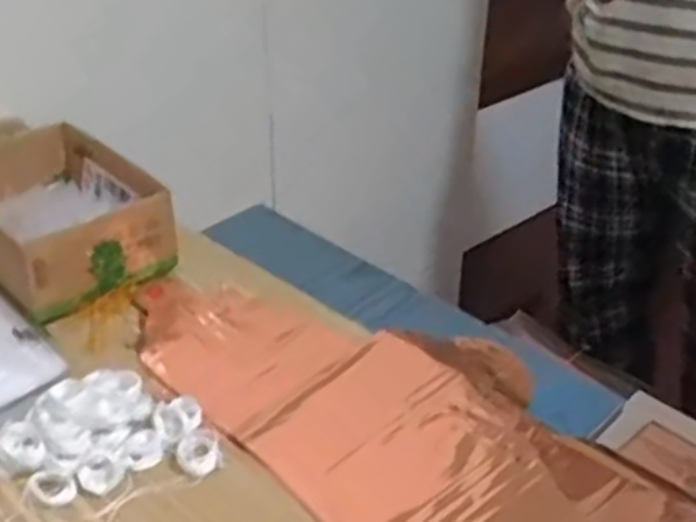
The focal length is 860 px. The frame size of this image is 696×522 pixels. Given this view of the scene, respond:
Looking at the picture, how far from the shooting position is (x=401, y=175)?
4.960ft

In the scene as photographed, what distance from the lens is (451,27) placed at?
140.1 cm

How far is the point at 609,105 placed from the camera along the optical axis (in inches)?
42.58

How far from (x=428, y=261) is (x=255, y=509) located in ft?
3.519

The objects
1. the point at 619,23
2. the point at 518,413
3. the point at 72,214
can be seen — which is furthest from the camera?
the point at 619,23

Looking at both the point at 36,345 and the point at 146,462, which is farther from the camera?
the point at 36,345

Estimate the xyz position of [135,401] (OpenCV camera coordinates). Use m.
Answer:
(-0.139, 0.092, 0.569)

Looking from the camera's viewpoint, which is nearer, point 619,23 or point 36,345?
point 36,345

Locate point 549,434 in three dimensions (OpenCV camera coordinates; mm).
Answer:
(134, 115, 570)

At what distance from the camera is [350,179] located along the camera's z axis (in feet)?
4.796

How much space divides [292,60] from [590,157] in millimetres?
516

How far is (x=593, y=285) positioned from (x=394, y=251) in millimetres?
375

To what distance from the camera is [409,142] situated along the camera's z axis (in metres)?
1.493

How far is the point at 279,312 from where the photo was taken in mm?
661

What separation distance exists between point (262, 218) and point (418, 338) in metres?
0.220

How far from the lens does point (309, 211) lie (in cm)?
146.5

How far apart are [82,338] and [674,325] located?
0.910 m

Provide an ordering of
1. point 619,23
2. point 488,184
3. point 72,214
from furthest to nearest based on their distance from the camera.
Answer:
point 488,184
point 619,23
point 72,214

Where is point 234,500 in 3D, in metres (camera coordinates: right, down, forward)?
(-0.067, 0.143, 0.519)

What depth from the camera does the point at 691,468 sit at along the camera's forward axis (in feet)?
2.630

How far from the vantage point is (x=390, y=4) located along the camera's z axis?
1360 mm

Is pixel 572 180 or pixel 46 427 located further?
pixel 572 180

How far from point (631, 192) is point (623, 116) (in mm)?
125
